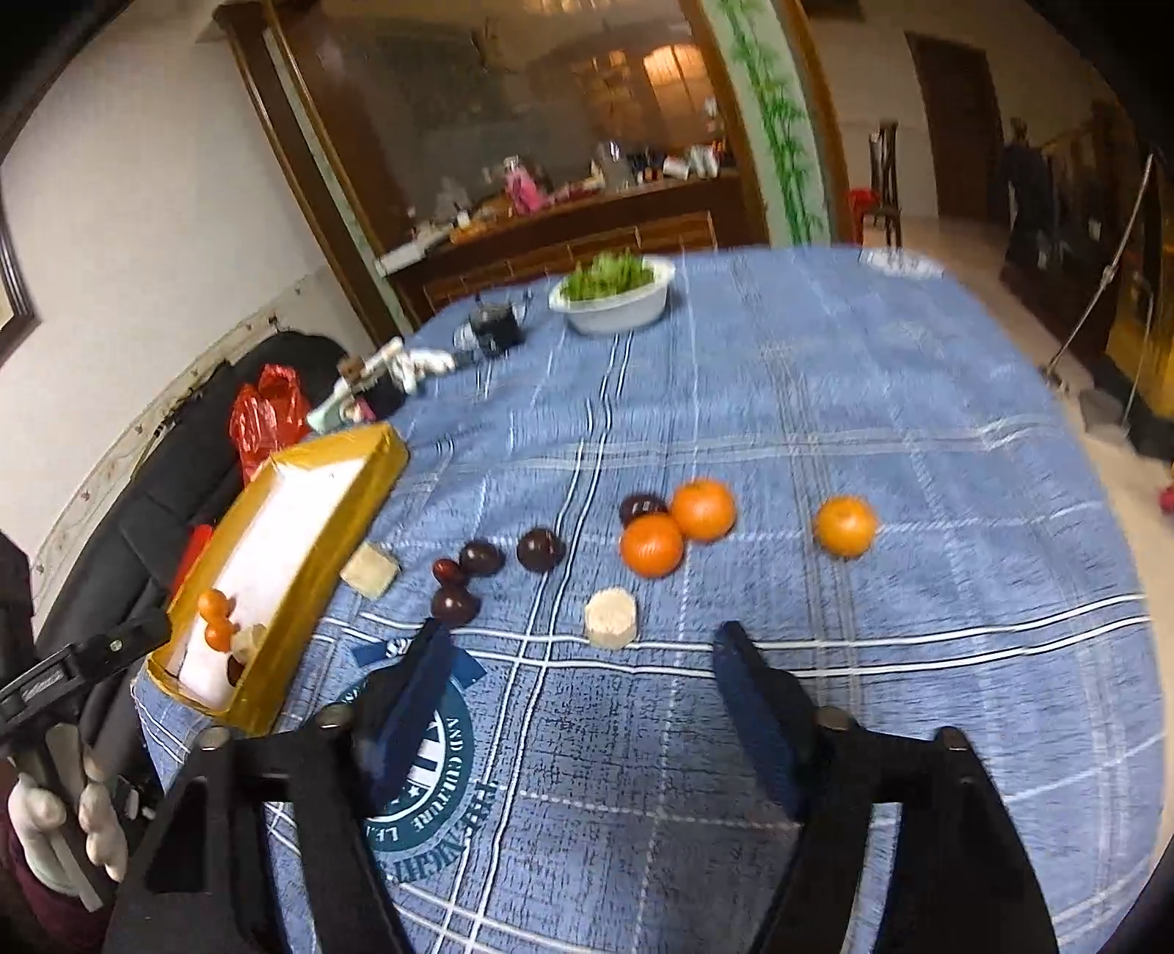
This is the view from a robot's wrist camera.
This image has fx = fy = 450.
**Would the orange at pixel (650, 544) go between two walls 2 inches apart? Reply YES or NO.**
YES

